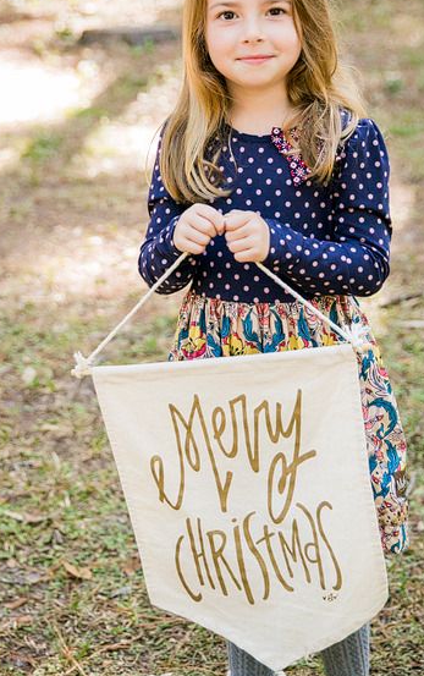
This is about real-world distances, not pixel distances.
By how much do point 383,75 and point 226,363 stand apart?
658 centimetres

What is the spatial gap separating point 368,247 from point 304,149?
8.2 inches

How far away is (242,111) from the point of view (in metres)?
2.13

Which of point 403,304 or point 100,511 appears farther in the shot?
point 403,304

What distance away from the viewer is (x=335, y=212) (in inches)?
82.8

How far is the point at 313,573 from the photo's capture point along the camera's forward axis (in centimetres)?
203

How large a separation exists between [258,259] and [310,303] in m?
0.16

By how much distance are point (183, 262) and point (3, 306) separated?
272 cm

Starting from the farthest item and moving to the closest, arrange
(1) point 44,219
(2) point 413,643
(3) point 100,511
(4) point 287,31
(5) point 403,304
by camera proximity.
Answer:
1. (1) point 44,219
2. (5) point 403,304
3. (3) point 100,511
4. (2) point 413,643
5. (4) point 287,31

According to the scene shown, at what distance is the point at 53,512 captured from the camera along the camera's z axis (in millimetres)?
3278

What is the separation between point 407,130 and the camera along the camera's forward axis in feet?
22.6

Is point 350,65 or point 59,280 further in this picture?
point 59,280

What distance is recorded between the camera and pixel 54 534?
10.4 ft

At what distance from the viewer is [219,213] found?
1.98 meters

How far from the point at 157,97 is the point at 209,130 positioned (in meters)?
5.62

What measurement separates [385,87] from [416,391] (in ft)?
14.4

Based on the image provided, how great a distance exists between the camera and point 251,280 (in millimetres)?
2083

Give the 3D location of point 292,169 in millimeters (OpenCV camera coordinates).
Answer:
(145, -303, 2069)

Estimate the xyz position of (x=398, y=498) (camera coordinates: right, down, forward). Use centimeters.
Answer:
(35, 30, 217)

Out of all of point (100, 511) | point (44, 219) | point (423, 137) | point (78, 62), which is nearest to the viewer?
point (100, 511)

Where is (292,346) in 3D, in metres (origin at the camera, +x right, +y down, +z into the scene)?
(0.15, 0.02, 2.09)

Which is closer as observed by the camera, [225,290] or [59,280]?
[225,290]

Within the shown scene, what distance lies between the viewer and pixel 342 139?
2049mm
